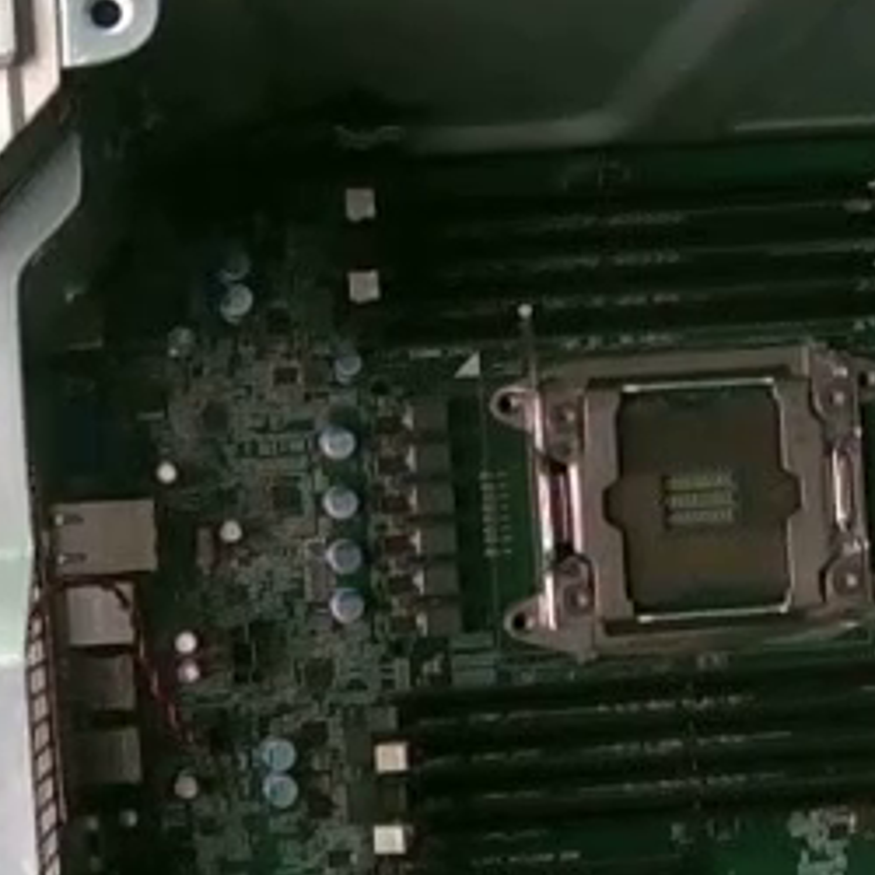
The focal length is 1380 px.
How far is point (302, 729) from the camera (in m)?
0.352
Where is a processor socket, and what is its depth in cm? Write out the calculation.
Position in the image: (701, 519)
Opposite edges: (535, 513), (863, 488)
Apparent span = sqrt((863 - 535)^2 + (513 - 488)^2) = 329 px
Real span: about 8.5 cm
Distance from the camera = focal length * real span / apparent span = 1380 * 8.5 / 329 = 35.7 cm
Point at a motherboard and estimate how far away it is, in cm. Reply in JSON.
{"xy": [649, 603], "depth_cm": 35.2}
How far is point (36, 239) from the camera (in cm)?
21.9
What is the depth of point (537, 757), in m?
0.352
